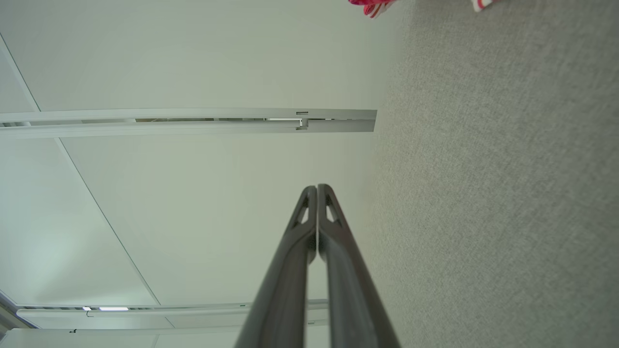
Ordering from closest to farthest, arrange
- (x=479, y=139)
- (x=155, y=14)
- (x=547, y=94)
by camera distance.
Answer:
1. (x=547, y=94)
2. (x=479, y=139)
3. (x=155, y=14)

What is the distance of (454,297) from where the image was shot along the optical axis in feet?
0.63

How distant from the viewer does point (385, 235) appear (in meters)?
0.33

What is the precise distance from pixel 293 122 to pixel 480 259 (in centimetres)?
63.1

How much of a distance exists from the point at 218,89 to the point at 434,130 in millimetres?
610

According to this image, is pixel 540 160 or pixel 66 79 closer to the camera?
pixel 540 160

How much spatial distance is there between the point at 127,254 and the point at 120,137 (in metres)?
0.61

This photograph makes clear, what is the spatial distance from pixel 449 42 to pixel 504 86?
0.08 metres

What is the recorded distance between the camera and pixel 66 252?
1020 millimetres

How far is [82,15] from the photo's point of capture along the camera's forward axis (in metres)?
0.56

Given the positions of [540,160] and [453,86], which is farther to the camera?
[453,86]

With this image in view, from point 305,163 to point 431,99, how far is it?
0.61m

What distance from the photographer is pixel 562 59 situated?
4.37 inches

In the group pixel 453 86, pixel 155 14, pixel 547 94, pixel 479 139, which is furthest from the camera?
pixel 155 14

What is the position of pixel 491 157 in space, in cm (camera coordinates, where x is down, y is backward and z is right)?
(-1.1, -15.7, 12.2)

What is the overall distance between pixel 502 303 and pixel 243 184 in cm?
79.7

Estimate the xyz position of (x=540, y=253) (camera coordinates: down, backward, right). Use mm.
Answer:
(44, -125, 127)

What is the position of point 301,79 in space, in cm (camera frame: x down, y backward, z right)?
(-25.9, -65.3, -1.9)

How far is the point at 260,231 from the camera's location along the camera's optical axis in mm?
992

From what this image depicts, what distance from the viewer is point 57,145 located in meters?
0.74

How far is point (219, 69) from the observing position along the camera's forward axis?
0.64m

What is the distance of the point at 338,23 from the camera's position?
57.9cm

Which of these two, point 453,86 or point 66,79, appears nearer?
point 453,86
